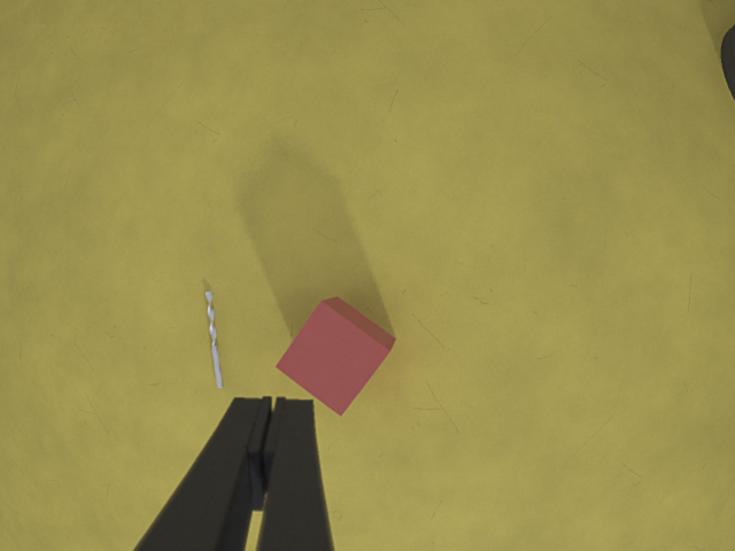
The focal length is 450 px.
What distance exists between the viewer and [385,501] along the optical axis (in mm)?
245

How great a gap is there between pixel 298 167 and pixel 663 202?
0.22 meters

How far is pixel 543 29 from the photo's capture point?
23.1cm

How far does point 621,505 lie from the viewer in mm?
225

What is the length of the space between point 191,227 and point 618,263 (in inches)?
10.05

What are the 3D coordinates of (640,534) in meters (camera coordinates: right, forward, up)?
(0.184, 0.223, -0.168)

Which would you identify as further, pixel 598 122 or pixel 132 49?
pixel 132 49

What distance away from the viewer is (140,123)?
10.47 inches

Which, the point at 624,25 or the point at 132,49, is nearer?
the point at 624,25

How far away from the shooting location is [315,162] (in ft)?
0.82

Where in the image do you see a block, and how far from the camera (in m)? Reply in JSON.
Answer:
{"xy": [335, 354], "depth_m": 0.208}

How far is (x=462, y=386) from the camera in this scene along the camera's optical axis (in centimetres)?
24.0

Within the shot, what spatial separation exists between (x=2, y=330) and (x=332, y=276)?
293 mm

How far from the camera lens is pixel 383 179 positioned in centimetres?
24.5

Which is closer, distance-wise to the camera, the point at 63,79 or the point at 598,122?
the point at 598,122

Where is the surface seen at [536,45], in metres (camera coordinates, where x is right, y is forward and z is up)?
(0.105, 0.232, 0.137)

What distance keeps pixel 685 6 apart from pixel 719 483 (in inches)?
12.67

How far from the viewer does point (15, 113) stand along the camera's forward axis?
28.5 centimetres
